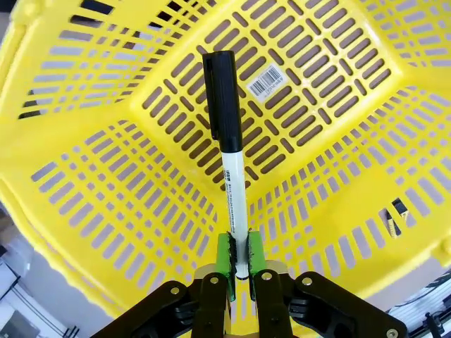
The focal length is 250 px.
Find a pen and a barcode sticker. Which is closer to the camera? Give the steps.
Pen: pixel (220, 70), depth ≈ 10.6 cm
Barcode sticker: pixel (271, 79), depth ≈ 25.2 cm
Comparison: 10.6 < 25.2
Closer: pen
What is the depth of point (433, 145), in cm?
14.6
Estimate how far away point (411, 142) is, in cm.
16.7
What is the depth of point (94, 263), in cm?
16.7
